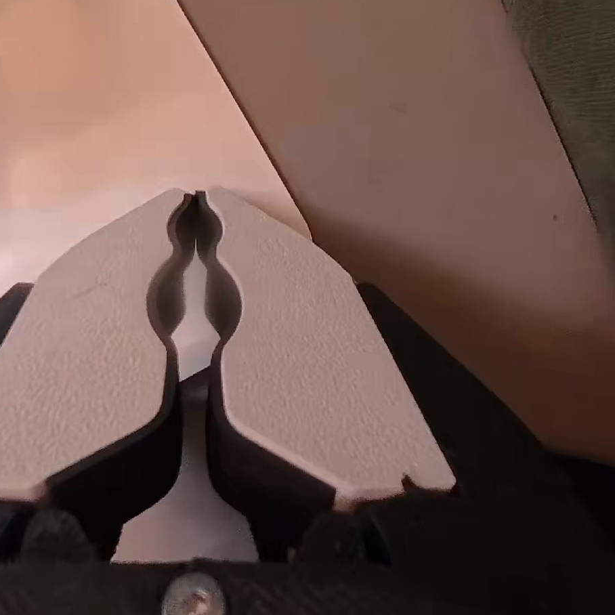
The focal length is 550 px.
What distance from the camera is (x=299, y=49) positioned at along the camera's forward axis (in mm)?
144

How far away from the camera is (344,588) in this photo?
5.7 centimetres

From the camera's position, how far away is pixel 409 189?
15.1cm

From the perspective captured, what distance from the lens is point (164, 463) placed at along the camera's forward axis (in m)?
0.077

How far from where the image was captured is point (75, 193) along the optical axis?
0.139 metres

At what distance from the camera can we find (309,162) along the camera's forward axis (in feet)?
0.482

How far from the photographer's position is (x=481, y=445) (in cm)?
7.8

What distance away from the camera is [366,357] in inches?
3.43

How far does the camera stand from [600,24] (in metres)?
0.138
